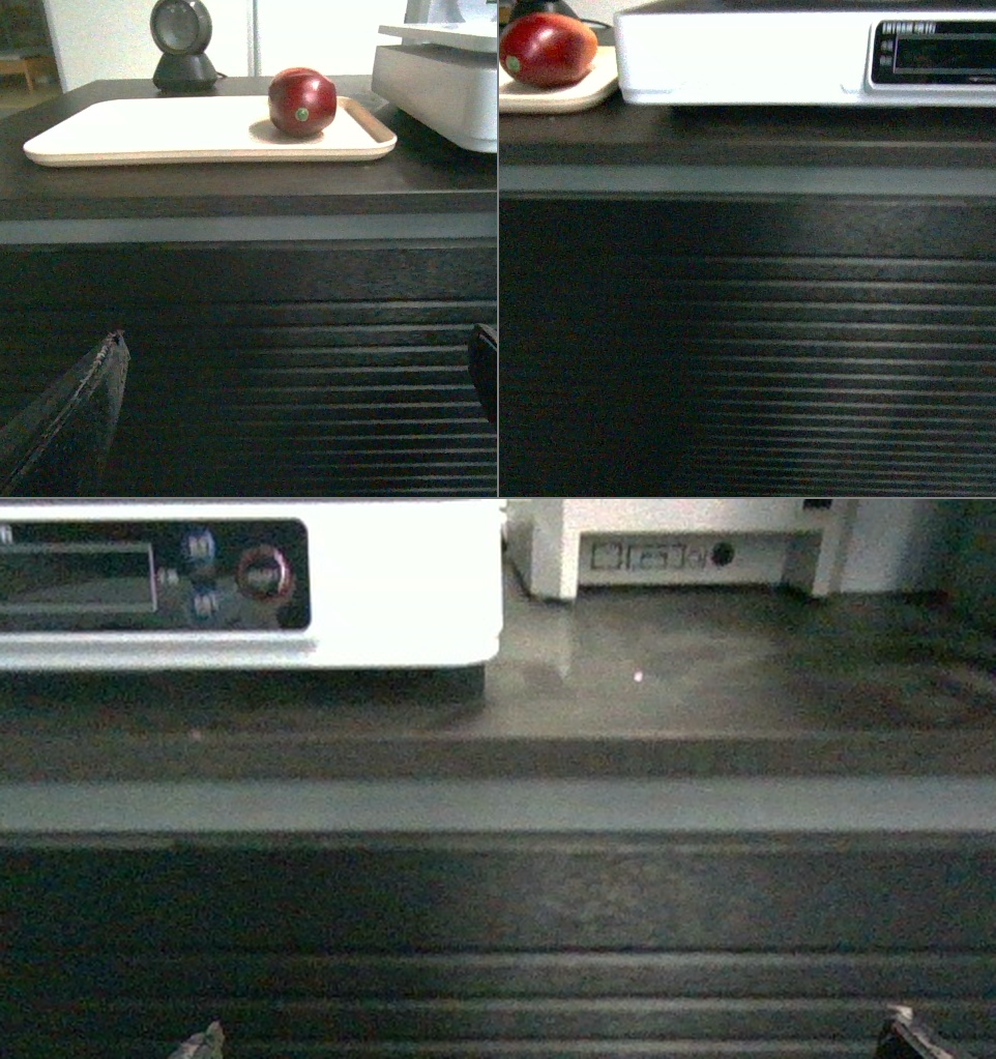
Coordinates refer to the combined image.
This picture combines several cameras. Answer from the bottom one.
In gripper-forward terms, how far away is the white box-shaped machine at [708, 499] from the tips?
[a] 38.8 centimeters
[b] 19.5 centimeters
[c] 9.8 centimeters
[a] 38.8 centimeters
gripper to the scale at [213, 557] move?? left right up down fwd back
[a] 9.4 centimeters right; 2.7 centimeters down; 20.3 centimeters forward
[b] 9.4 centimeters right; 2.7 centimeters up; 20.3 centimeters forward
[c] 9.4 centimeters left; 2.7 centimeters down; 20.3 centimeters forward
[d] 9.4 centimeters left; 2.7 centimeters up; 20.3 centimeters forward
[d] 9.4 centimeters left; 2.7 centimeters up; 20.3 centimeters forward
State the lateral offset of the white box-shaped machine at [708, 499] with respect to the gripper tips.
[a] 11.4 centimeters left
[b] 11.4 centimeters right
[b] 11.4 centimeters right
In the wrist cam view, is the white box-shaped machine at [708, 499] up or down from where the gripper points, and by how much?
[a] 2.8 centimeters down
[b] 2.8 centimeters up
[b] 2.8 centimeters up
